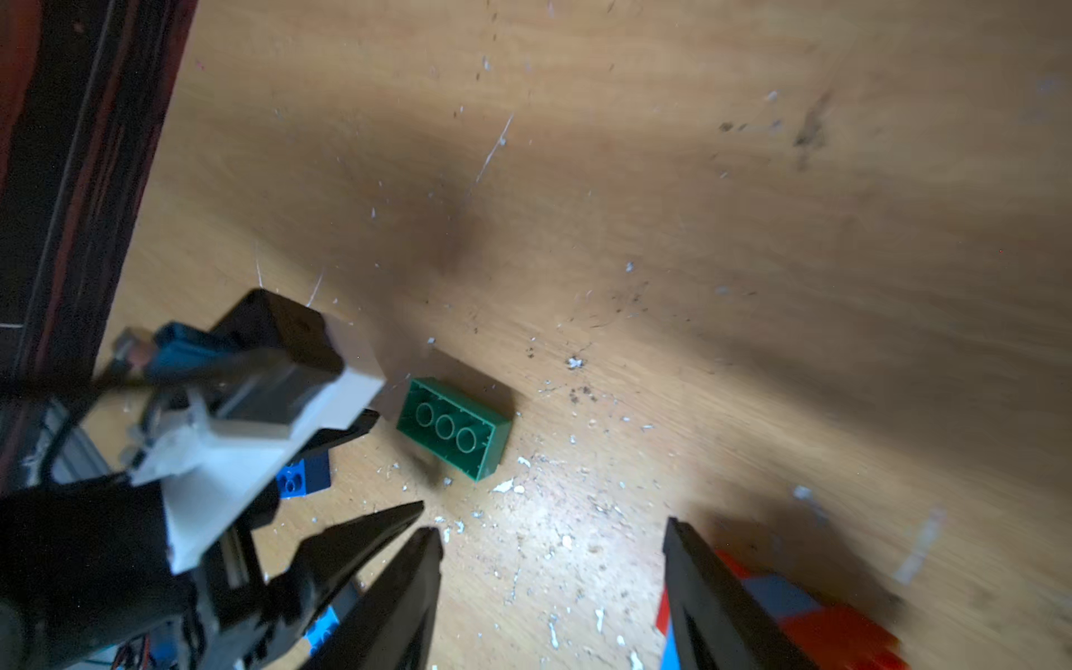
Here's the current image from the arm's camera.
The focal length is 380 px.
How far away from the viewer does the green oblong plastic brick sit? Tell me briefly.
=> Roughly 0.221 m from the viewpoint.
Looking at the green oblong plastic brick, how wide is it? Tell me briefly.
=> Roughly 0.037 m.
